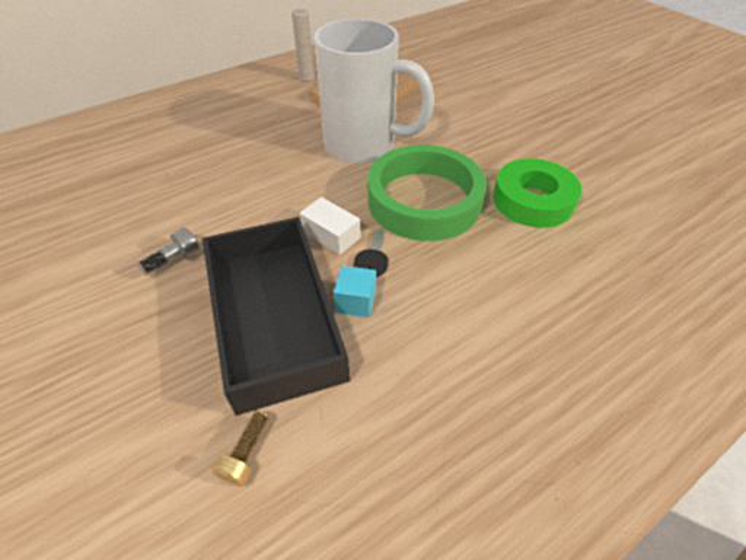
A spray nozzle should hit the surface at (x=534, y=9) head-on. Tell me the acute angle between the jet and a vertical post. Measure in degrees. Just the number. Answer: 0
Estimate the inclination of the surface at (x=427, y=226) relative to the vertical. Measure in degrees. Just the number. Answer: 0
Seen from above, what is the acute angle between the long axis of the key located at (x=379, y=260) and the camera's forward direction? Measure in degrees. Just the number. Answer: 13
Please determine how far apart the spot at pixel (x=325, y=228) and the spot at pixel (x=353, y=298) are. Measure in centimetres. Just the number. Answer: 7.0
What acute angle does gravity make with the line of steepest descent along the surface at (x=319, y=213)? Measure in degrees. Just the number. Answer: 89
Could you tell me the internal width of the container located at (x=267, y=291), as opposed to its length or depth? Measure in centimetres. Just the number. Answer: 6.4
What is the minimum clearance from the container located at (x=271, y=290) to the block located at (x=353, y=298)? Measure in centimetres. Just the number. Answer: 0.5
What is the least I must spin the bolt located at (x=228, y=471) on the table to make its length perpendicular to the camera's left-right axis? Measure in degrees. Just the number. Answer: 20
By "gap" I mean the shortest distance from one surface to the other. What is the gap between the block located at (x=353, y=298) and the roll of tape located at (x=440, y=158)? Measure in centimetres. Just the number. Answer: 6.0
